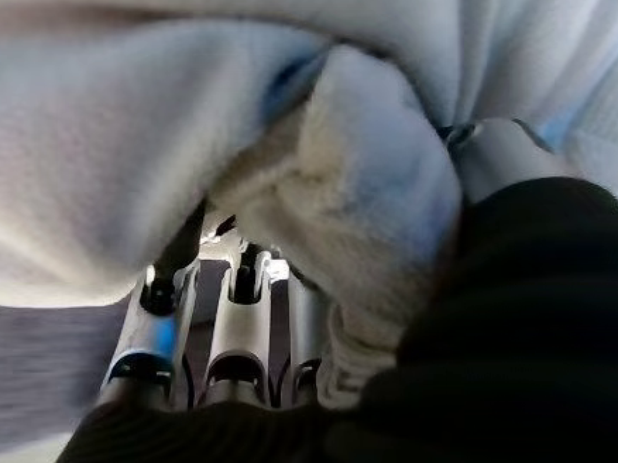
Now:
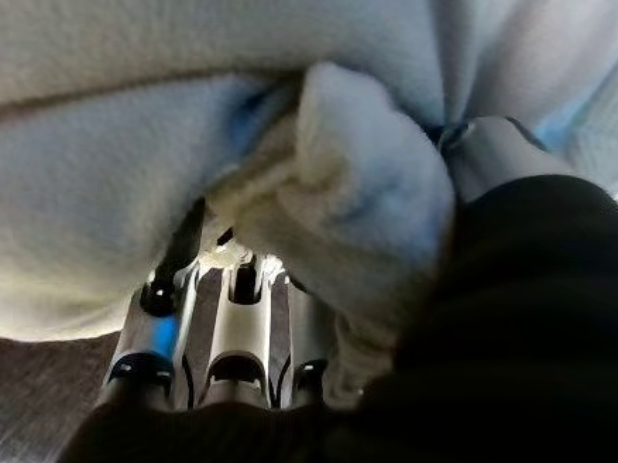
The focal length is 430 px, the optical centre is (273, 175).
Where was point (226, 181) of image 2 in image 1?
moved
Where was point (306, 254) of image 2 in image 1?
on the gripper
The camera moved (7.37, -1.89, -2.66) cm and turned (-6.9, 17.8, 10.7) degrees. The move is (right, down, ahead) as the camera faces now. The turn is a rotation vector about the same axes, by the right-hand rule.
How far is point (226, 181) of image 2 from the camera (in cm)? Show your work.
Same point in image 1: it moved, so can't triangulate
Depth by eye ≈ 7.3 cm
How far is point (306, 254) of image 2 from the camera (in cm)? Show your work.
Same point in image 1: it moves with the camera, so can't triangulate
Depth by eye ≈ 6.7 cm
